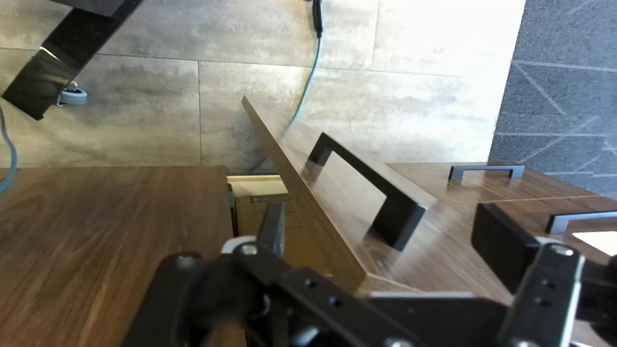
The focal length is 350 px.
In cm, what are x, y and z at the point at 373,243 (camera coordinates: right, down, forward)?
(4.0, 4.4, 22.6)

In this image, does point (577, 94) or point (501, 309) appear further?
point (577, 94)

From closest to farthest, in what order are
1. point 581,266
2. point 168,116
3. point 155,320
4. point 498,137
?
point 155,320 < point 581,266 < point 168,116 < point 498,137

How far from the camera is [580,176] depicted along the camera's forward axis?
1.340 metres

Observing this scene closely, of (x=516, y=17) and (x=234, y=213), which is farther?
(x=516, y=17)

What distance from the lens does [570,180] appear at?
1337mm

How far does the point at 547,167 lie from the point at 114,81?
140.7 centimetres

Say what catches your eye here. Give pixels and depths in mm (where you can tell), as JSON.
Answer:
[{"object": "cable", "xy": [309, 82]}, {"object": "door", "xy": [332, 197]}, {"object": "cardboard box", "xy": [306, 241]}, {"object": "matching dark panel", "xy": [106, 241], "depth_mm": 505}]

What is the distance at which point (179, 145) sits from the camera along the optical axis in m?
0.922

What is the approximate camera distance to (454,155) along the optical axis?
1.159 metres

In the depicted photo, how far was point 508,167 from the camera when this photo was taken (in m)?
0.935

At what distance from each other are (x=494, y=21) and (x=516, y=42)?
10.9 cm

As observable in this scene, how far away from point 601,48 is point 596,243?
35.74 inches

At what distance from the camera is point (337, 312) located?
81 mm

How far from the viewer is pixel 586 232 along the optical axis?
2.110 ft

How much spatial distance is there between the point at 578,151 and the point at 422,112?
26.92 inches

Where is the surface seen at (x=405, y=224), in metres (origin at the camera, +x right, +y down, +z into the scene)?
(0.062, 0.033, 0.232)

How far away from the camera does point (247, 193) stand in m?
0.859
